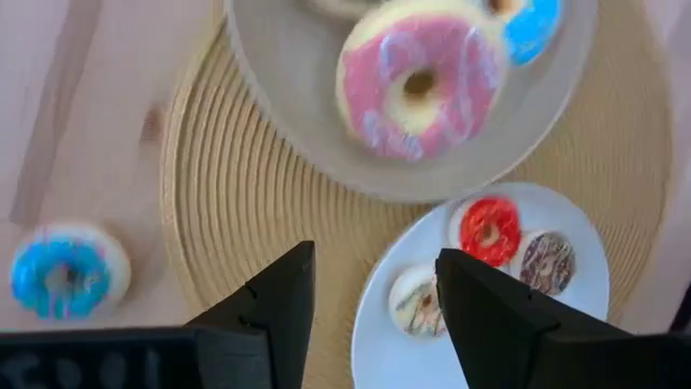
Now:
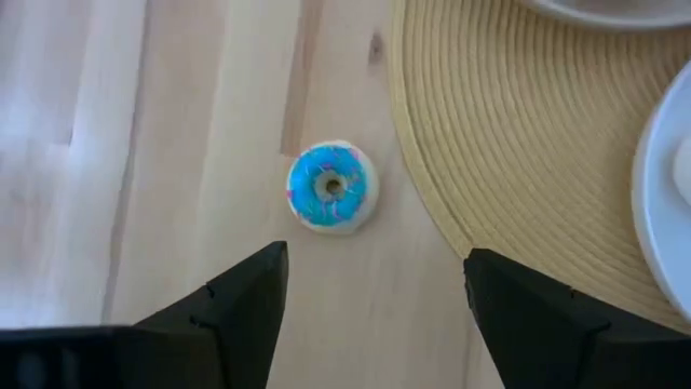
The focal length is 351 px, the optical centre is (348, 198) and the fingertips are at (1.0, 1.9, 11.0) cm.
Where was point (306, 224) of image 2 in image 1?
[31, 312]
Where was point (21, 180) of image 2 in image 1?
out of view
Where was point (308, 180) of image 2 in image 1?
[34, 276]
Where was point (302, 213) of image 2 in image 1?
[24, 307]
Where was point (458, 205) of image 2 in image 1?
[210, 296]
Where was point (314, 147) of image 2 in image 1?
[51, 234]
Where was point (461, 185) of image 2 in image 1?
[219, 279]
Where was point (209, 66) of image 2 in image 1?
out of view
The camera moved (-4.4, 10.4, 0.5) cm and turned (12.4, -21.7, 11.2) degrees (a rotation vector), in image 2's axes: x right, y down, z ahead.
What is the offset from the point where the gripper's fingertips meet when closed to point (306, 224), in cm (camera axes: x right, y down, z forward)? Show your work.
In image 1: (31, 312)
Lens distortion: small
With the camera's turn undone = (31, 312) rotated by (-12.4, 21.7, -11.2) degrees = (228, 411)
Shift in y = 411 - 224 = 187 px
Pixels from centre = 411 - 198 = 213 px
Depth = (focal length * move down - pixels from centre * move ahead) / shift = (351 * 10.4 - 213 * 0.5) / 187 = (3650.4 - 106.5) / 187 = 3543.9 / 187 = 19.0 cm
Right of the camera = (x - centre x) * depth / focal length = (306 - 348) * 19.0 / 351 = -2.3 cm
Down from the camera = (y - centre y) * depth / focal length = (224 - 198) * 19.0 / 351 = 1.4 cm
Offset = (right, down, depth) - fingertips = (-2.3, 1.4, 19.0) - (1.0, 1.9, 11.0) = (-3.3, -0.5, 8.0) cm
Is that point where the fingertips would close? no
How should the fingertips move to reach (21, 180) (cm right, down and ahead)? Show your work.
In image 1: out of view, so can't triangulate
Depth by eye ~ 21.1 cm
Right of the camera ~ -20.0 cm
Down from the camera ~ -1.1 cm
Offset = (right, down, depth) - fingertips = (-20.0, -1.1, 21.1) - (1.0, 1.9, 11.0) = (-21.0, -3.0, 10.1) cm
Is that point where the fingertips would close? no
